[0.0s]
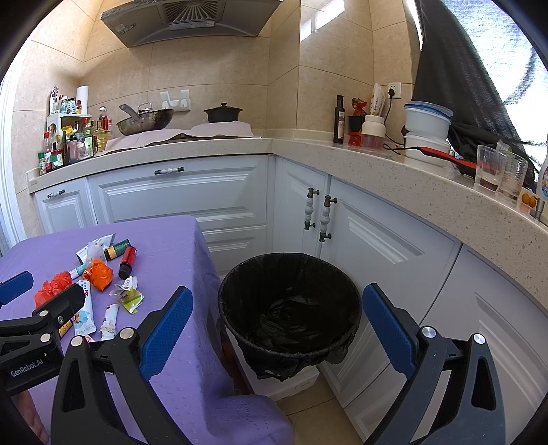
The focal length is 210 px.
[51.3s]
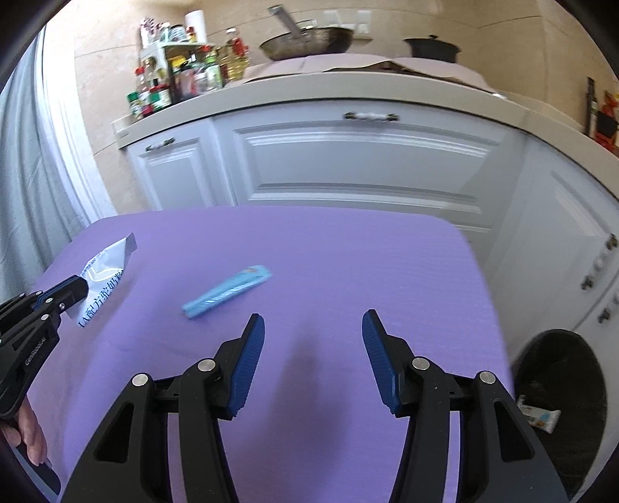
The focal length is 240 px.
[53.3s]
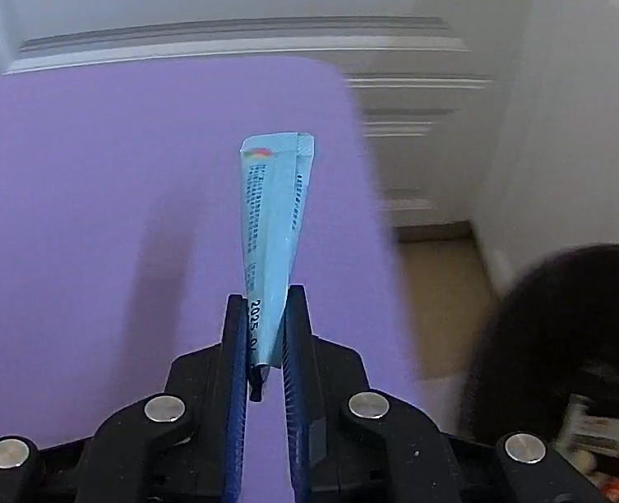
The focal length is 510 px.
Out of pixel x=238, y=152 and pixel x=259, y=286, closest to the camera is pixel x=259, y=286.
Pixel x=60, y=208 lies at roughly 9.1 inches from the camera.
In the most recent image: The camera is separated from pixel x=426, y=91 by 27.3 inches.
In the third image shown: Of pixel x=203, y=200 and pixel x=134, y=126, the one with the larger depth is pixel x=134, y=126.
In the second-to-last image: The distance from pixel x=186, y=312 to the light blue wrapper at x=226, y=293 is 1.6 inches.
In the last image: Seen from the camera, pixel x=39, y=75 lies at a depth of 12.3 inches.
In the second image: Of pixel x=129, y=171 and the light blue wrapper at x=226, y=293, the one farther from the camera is pixel x=129, y=171.
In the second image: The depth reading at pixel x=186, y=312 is 7.1 inches.
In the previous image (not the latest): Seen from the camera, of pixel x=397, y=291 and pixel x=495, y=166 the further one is pixel x=495, y=166.
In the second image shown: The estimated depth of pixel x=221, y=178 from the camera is 24.0 inches.
